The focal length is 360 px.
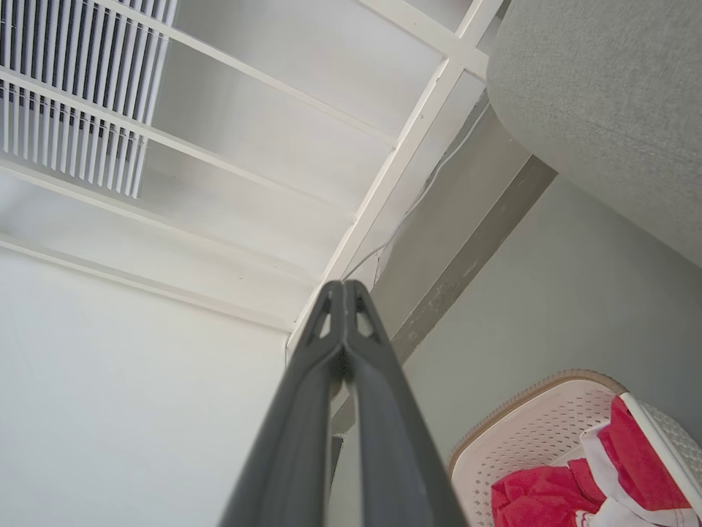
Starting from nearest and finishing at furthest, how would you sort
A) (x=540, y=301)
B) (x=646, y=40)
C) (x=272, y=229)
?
(x=646, y=40) < (x=540, y=301) < (x=272, y=229)

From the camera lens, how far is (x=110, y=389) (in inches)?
33.76

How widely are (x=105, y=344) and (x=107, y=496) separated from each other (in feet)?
1.201

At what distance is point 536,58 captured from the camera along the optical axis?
1.005 ft

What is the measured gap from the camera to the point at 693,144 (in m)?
0.180

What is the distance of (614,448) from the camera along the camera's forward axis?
40.1 centimetres

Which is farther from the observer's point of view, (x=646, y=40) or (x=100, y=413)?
(x=100, y=413)

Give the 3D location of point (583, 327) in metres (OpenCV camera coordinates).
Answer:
(0.341, 0.094, 0.534)

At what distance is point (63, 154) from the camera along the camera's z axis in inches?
28.98

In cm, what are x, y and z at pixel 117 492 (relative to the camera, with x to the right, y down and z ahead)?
(-57.0, 56.1, 82.8)

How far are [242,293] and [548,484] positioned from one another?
83.0 centimetres

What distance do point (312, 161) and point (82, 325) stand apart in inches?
29.04

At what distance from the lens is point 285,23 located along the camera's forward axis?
0.826 m

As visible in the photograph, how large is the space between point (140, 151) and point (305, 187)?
0.438 meters

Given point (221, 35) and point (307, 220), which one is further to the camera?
point (307, 220)

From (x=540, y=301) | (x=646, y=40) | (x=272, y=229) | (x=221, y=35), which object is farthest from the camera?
(x=272, y=229)

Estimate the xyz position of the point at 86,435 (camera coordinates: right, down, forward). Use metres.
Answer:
(-0.640, 0.418, 0.820)

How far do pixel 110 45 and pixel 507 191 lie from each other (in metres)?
0.797

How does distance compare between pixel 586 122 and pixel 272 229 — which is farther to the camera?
pixel 272 229

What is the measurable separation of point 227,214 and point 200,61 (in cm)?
40.4

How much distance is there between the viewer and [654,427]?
0.994ft

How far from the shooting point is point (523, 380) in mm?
595

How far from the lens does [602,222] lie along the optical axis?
1.853 ft
